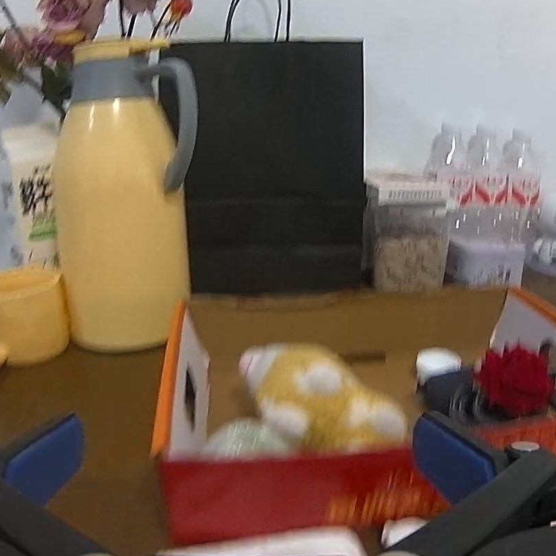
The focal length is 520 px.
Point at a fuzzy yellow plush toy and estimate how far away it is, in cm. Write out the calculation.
Pixel: (322, 398)
Edge pixels: (288, 442), (349, 366)
Apparent span = sqrt((349 - 288)^2 + (442 - 366)^2) = 97 px
Real span ≈ 6.1 cm
Depth = focal length * real span / apparent span = 520 * 6.1 / 97 = 32.7 cm
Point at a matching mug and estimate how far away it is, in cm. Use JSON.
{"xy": [21, 319], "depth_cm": 47.4}
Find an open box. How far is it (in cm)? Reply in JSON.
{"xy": [288, 485], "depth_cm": 25.0}
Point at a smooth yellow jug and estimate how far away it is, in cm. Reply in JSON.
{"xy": [122, 215], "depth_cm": 47.7}
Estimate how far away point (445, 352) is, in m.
0.488
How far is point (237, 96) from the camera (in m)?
0.593
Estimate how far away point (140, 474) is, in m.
0.336
